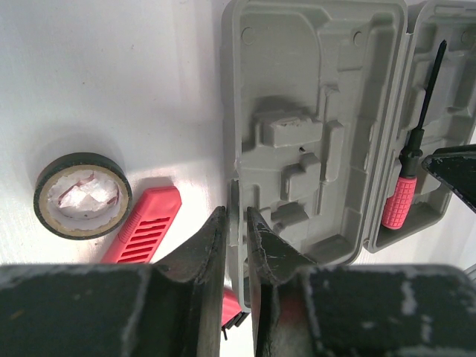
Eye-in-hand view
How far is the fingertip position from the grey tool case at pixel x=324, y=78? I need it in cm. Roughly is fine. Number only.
10
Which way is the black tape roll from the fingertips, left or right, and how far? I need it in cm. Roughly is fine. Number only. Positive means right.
-8
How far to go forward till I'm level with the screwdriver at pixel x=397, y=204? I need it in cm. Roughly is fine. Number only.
6
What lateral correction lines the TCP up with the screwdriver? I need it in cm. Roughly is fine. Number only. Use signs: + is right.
+14
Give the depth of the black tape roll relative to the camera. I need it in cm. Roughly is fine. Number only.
14
